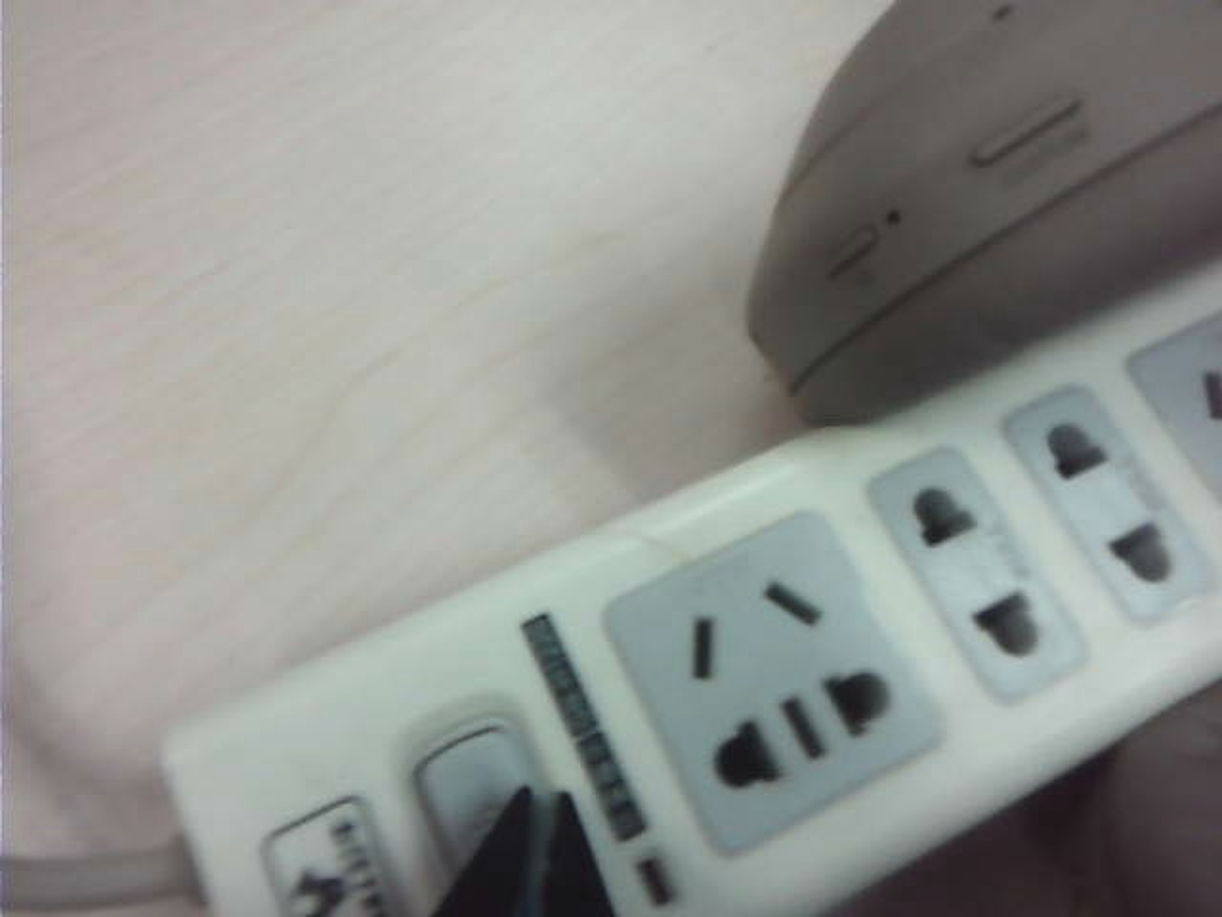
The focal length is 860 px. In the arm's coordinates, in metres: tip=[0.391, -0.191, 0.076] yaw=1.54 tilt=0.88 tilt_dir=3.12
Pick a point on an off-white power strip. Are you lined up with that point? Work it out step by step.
Off-white power strip: at (804, 667)
Going straight down, the gripper lands at: (546, 807)
Error right in the image ~ 0.030 m
Error up in the image ~ 0.017 m
Image right, in the arm's axes = (cos(yaw), sin(yaw)) = (cos(1.54), sin(1.54)) = (0.031, 1.000)
Image up, in the arm's axes = (-sin(yaw), cos(yaw)) = (-1.000, 0.031)
Move = error right * image right + error up * image up = 0.030 * (0.031, 1.000) + 0.017 * (-1.000, 0.031) = (-0.016, 0.031) m
Target = tip + move = (0.391, -0.191) + (-0.016, 0.031) = (0.375, -0.160) m
Length of the move = sqrt((-0.016)**2 + 0.031**2) = 0.035 m
Lined up (within 0.02 m)? 0.035 >= 0.02, so no
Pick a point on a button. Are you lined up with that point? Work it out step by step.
Button: at (468, 782)
Going straight down, the gripper lands at: (546, 807)
Error right in the image ~ -0.009 m
Error up in the image ~ 0.003 m
Image right, in the arm's axes = (cos(yaw), sin(yaw)) = (cos(1.54), sin(1.54)) = (0.031, 1.000)
Image up, in the arm's axes = (-sin(yaw), cos(yaw)) = (-1.000, 0.031)
Move = error right * image right + error up * image up = -0.009 * (0.031, 1.000) + 0.003 * (-1.000, 0.031) = (-0.003, -0.009) m
Target = tip + move = (0.391, -0.191) + (-0.003, -0.009) = (0.388, -0.200) m
Length of the move = sqrt((-0.003)**2 + (-0.009)**2) = 0.009 m
Lined up (within 0.02 m)? 0.009 < 0.02, so yes
